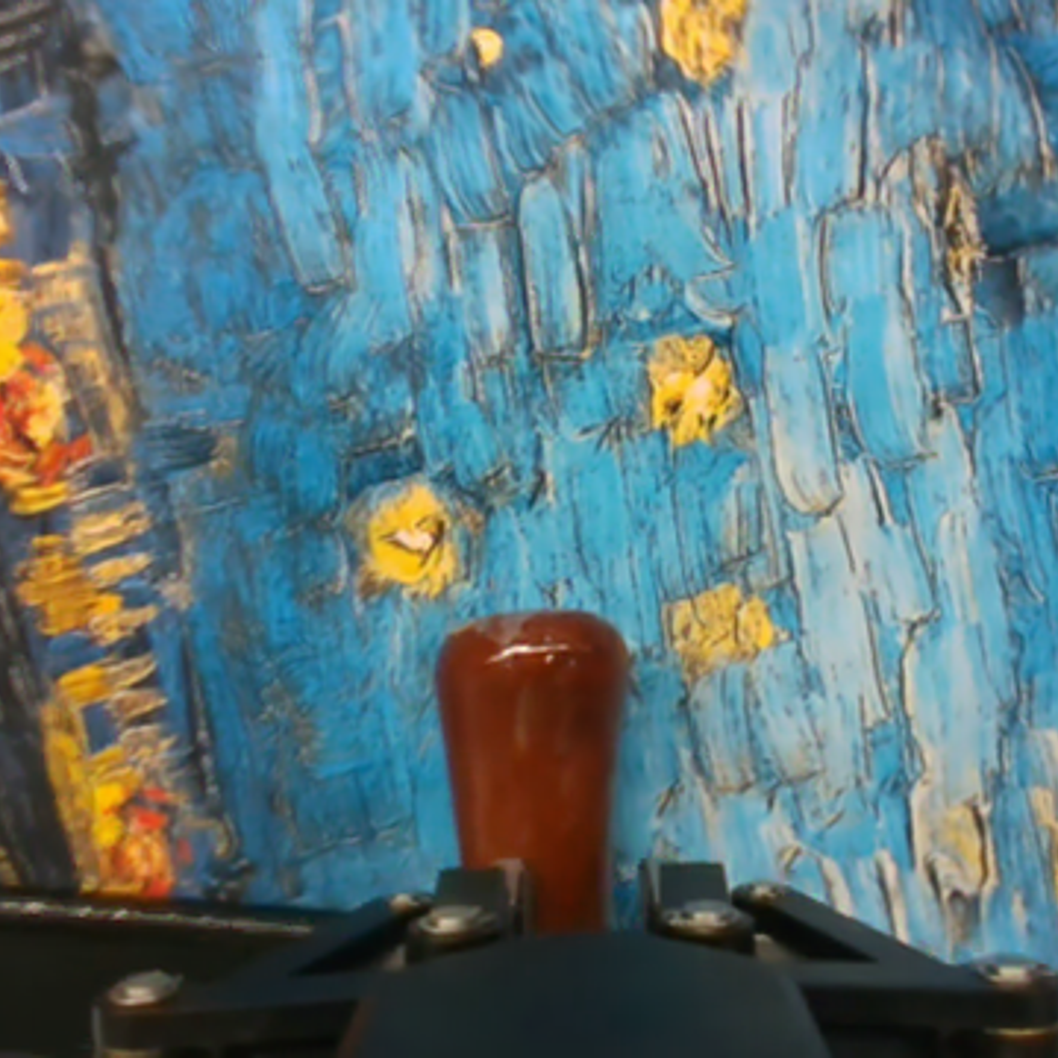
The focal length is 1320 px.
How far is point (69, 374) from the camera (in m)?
0.304
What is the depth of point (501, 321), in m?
0.301
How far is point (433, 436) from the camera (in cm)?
30.2
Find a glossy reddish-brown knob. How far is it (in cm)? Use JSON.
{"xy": [533, 665], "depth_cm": 26.0}
